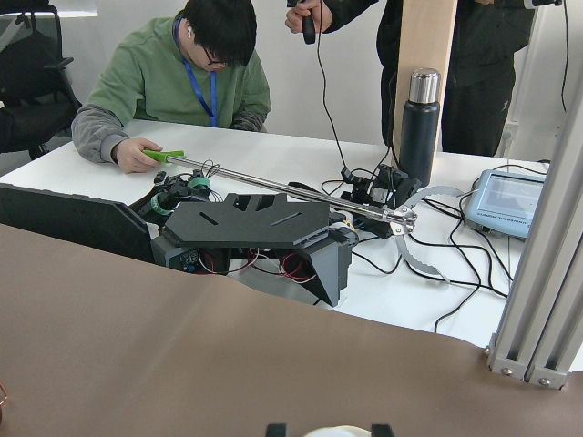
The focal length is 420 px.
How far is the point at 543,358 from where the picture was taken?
38.2 cm

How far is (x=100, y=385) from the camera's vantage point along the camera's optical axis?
16.87 inches

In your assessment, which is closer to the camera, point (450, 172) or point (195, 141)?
point (450, 172)

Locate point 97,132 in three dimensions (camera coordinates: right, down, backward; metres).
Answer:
(-0.515, -0.224, -1.114)

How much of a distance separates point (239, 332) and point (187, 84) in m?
1.097

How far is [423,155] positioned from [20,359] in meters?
0.755

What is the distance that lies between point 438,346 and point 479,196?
0.464 metres

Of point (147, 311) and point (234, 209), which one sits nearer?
point (147, 311)

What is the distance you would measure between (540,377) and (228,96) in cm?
130.8

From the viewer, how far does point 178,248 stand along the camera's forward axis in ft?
1.921

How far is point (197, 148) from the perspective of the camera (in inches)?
45.65

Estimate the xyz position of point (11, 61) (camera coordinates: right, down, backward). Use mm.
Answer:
(-1634, -906, -2434)

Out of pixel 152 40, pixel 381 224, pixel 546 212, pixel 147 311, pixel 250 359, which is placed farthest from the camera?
pixel 152 40

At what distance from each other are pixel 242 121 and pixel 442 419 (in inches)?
50.63

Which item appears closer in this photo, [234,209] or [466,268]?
[234,209]

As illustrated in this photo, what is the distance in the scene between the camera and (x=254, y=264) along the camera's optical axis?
0.697m

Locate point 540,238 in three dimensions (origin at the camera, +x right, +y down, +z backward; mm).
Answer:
(192, 17, -326)

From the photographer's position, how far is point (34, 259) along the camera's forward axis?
1.997ft

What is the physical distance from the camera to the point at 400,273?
0.699m

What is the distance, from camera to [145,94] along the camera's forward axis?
136.4cm

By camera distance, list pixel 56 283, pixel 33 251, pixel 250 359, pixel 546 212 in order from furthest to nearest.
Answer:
pixel 33 251 → pixel 56 283 → pixel 250 359 → pixel 546 212

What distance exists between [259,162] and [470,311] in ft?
2.072

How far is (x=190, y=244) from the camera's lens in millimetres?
582
